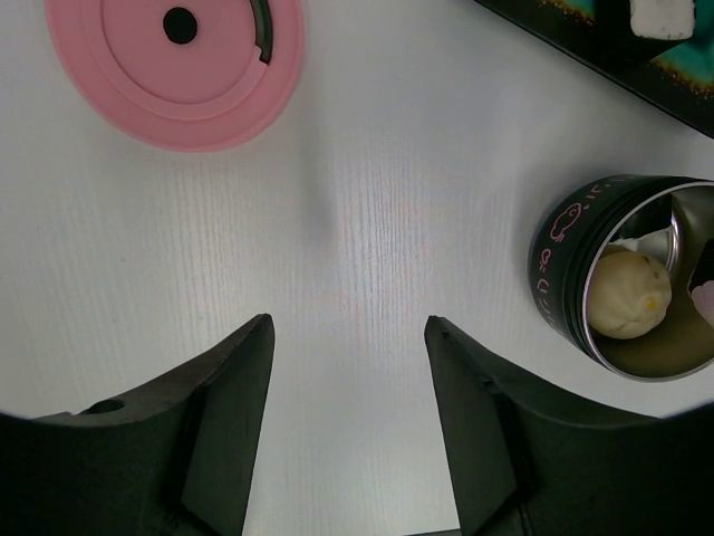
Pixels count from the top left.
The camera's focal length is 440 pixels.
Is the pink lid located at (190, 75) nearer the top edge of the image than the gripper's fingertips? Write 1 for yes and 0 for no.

1

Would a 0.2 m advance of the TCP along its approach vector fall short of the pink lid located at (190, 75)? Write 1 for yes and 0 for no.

0

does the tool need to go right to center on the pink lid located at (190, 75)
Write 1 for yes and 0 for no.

0

